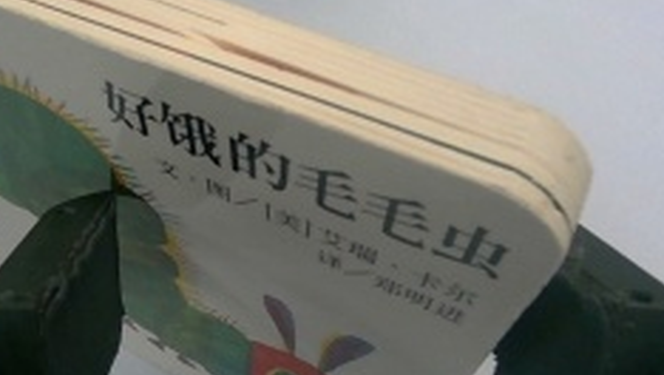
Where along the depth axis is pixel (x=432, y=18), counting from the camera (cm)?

27.5 centimeters

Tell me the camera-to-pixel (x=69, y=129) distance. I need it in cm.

8.0 centimeters

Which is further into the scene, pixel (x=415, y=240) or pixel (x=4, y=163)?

pixel (x=4, y=163)

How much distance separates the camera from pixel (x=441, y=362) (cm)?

8.5 centimeters

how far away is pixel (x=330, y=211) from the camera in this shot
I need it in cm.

6.9 centimeters

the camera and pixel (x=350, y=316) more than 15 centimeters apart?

no

